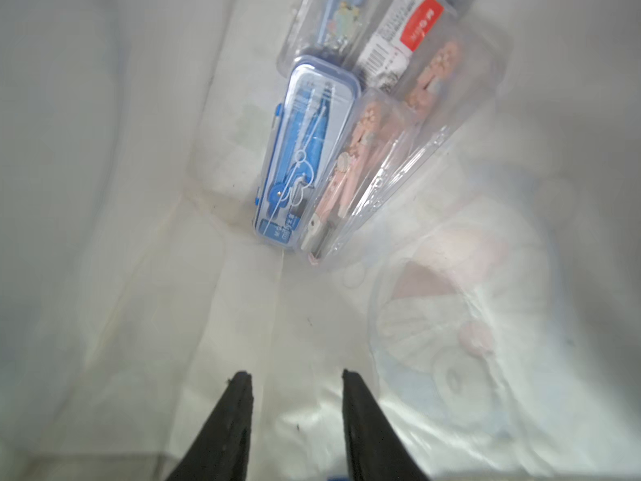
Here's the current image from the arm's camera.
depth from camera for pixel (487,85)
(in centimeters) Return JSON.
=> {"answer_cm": 16.6}
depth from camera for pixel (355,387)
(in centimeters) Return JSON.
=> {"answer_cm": 8.7}
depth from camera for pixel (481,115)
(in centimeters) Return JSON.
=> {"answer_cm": 17.1}
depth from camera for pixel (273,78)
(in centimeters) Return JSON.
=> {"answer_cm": 18.6}
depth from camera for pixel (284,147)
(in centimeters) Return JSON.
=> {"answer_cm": 19.9}
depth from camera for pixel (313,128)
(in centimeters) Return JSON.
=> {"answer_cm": 18.8}
